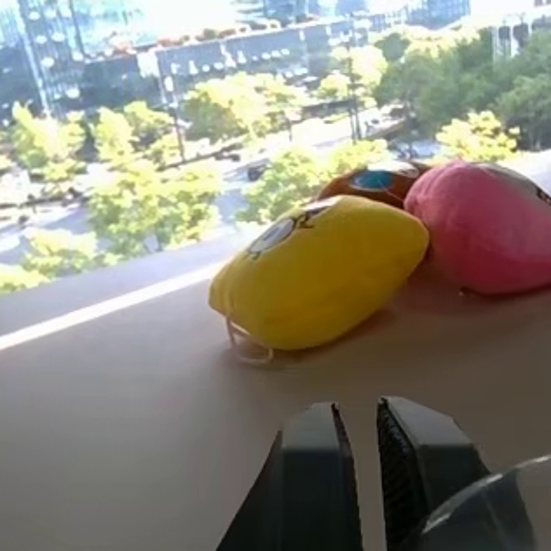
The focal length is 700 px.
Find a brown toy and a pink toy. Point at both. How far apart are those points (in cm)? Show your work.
Brown toy: at (382, 182), depth ≈ 35.2 cm
Pink toy: at (503, 238), depth ≈ 29.8 cm
Gap across the image ≈ 5.8 cm
Depth gap = 35.2 - 29.8 = 5.4 cm
Straight-line distance = √(gap across the image² + depth gap²) = √(5.8² + 5.4²) = 7.9 cm
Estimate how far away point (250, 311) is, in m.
0.290
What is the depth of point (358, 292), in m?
0.289
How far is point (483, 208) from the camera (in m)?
0.297
